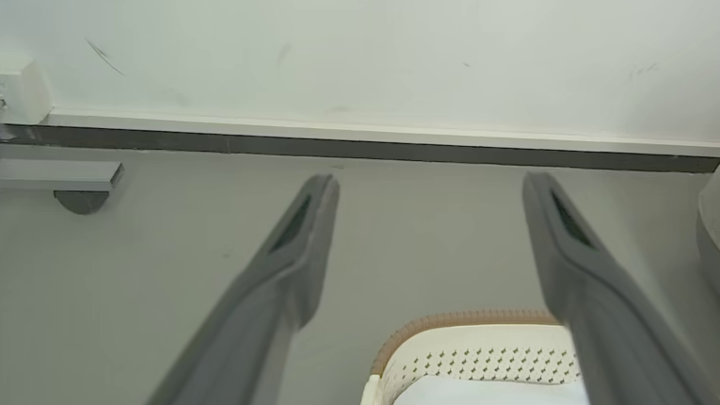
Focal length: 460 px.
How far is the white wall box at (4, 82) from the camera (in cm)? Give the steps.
Physical size ≈ 10.8 cm
Edges: (3, 122), (6, 52)
Size in the image = √((6 − 3)² + (122 − 52)²) = 70 px
Depth = focal length × physical size / size in the image = 460 × 10.8 / 70 = 71.0 cm
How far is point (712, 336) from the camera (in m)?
0.622
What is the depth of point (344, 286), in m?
0.629
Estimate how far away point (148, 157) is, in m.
0.777
